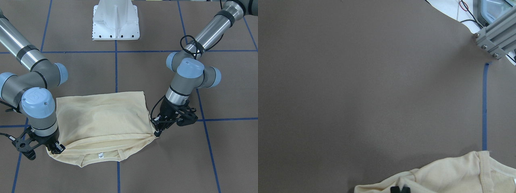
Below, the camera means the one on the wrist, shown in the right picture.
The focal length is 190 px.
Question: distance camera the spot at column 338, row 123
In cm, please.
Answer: 19.7

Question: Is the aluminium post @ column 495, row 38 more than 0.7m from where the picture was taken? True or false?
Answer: False.

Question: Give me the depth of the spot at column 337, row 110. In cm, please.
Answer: 20.2

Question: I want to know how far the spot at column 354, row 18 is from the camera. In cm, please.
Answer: 25.8

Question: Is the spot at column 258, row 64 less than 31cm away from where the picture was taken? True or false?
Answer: True.

